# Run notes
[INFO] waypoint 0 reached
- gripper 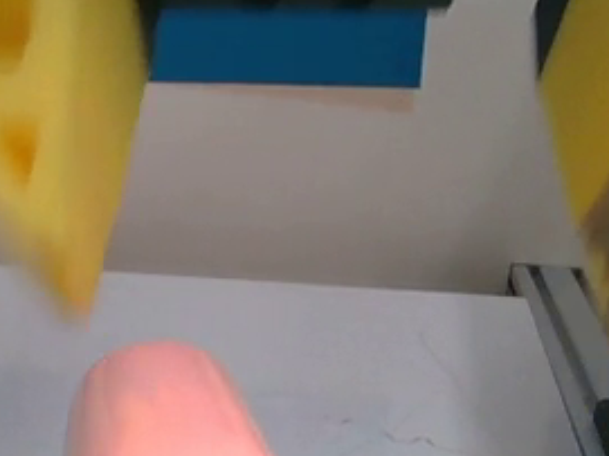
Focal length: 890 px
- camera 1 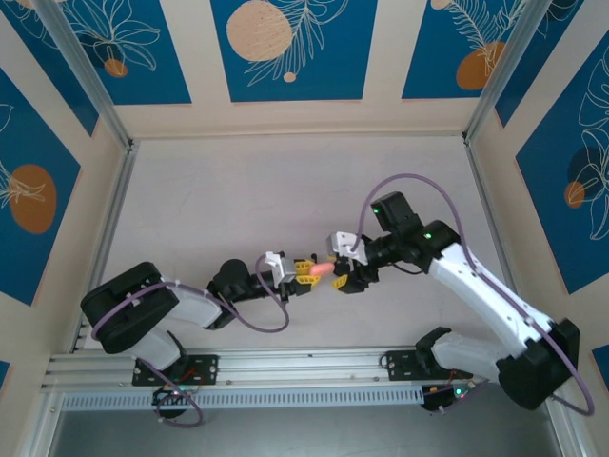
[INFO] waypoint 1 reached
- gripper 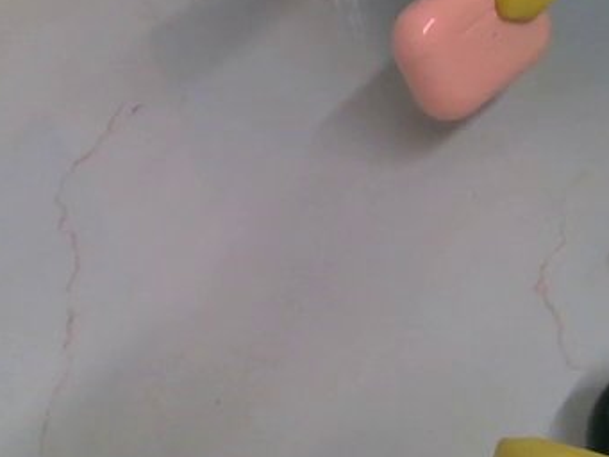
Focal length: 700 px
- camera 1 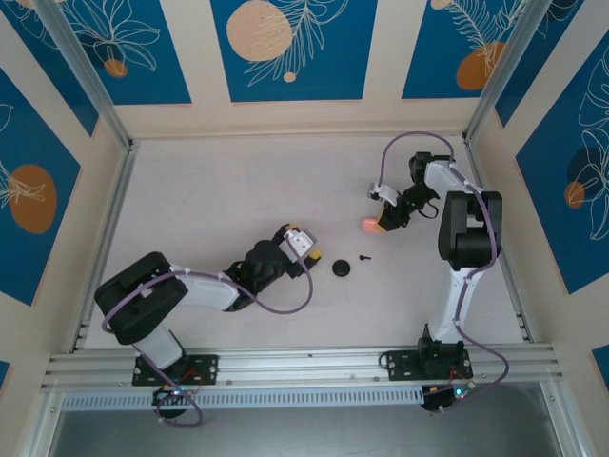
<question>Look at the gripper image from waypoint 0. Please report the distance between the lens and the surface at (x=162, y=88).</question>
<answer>I'd estimate 649 millimetres.</answer>
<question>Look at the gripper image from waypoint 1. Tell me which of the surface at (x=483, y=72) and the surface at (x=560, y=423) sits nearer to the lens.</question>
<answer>That's the surface at (x=560, y=423).</answer>
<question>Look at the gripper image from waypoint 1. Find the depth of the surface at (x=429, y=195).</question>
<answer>268 millimetres from the camera.</answer>
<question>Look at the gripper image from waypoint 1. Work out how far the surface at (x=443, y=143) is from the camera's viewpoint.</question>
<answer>It's 286 millimetres away.</answer>
